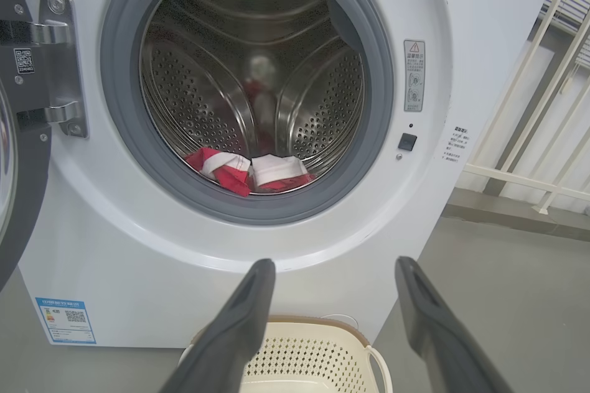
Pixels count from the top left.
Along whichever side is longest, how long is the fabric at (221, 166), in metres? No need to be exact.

0.09 metres end to end.

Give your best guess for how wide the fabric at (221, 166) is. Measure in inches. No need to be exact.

About 2 inches, judging by the image.

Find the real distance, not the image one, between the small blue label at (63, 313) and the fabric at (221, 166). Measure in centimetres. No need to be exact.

approx 35 centimetres

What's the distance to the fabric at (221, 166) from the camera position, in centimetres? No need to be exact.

Looks like 47 centimetres.

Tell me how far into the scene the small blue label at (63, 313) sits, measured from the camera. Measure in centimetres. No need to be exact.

Somewhere near 47 centimetres.

